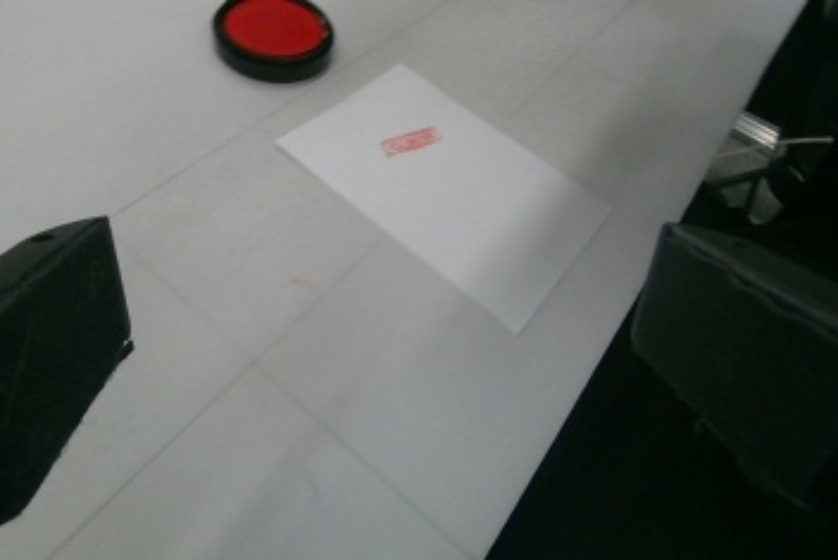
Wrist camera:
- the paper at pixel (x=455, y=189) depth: 10.5 inches
